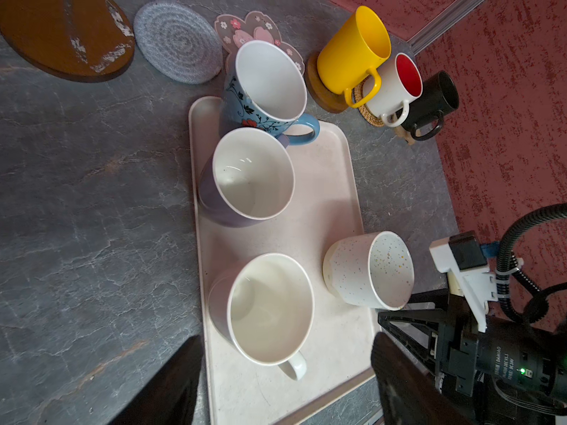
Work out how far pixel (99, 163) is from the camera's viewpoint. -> 242 millimeters
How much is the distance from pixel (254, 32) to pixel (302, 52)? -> 97 millimeters
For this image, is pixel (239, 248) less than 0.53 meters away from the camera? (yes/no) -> yes
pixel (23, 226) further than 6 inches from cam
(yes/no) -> yes
